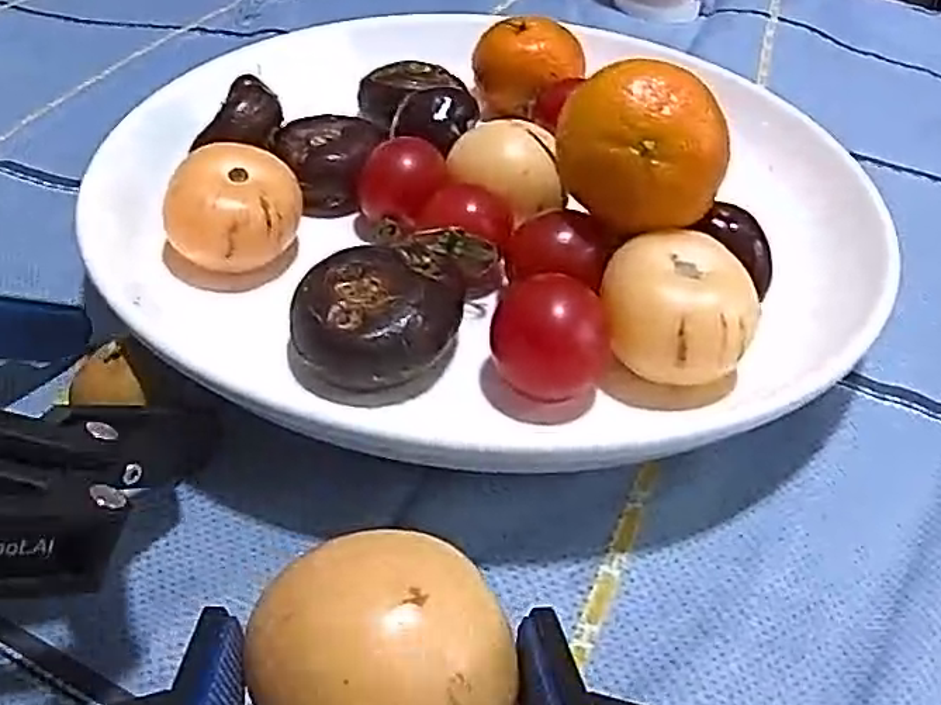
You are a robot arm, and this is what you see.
Which way would a fan aimed from the tan round fruit near (380, 663) at the red tomato near (553, 339) push the air, right or left as seen by the camera?

Right.

Which of the tan round fruit near (380, 663) or the red tomato near (553, 339) would a right-to-left scan of the image pass over second?

The tan round fruit.

Of two statements, 'the plate near (817, 206) is left of the centre' and 'the plate near (817, 206) is right of the centre', which is false, the second or the first?

The first.

For a person standing where the camera is and facing the same way, which hand, left or right, is nearer to the plate near (817, 206)?

Right.

Adding atmospheric haze in post, where far objects fade toward gray, which of the red tomato near (553, 339) or the tan round fruit near (380, 663) would keep more of its original color?

The tan round fruit.

